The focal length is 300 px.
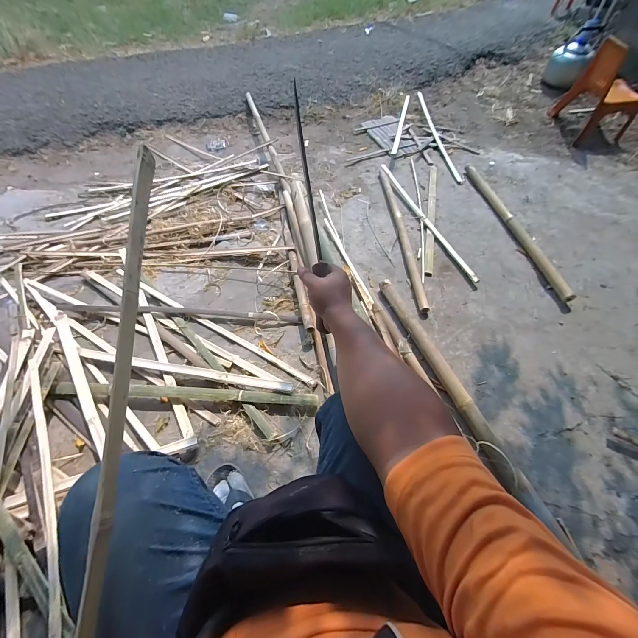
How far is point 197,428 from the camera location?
33.61 inches

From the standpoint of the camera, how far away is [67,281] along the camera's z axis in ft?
3.932

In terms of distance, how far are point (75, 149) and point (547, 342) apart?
268.0 cm

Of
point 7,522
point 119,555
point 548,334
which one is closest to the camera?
point 119,555

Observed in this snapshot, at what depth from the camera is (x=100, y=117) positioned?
76.58 inches

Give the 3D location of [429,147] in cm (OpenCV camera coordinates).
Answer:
(67.9, -105.2, 181.4)

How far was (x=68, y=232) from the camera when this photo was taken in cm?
134.9

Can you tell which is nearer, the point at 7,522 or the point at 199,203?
the point at 7,522

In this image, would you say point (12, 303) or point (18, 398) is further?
point (12, 303)

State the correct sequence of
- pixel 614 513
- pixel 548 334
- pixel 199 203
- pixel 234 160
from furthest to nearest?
pixel 234 160 > pixel 199 203 > pixel 548 334 > pixel 614 513

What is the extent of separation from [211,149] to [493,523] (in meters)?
2.171

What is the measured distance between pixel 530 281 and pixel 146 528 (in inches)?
55.87

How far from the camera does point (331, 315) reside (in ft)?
1.506

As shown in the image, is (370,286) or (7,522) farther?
(370,286)

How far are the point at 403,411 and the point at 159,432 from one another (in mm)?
783

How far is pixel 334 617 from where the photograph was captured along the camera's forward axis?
28.4cm

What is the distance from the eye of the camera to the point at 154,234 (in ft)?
4.324

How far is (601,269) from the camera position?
1279 mm

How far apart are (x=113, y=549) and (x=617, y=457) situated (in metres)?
1.245

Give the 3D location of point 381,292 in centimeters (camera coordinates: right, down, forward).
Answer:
(24.0, -10.2, 113.0)

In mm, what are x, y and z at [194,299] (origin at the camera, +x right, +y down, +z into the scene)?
(-475, -73, 1122)

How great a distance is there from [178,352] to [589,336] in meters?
1.476

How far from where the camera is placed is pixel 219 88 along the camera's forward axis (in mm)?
2148
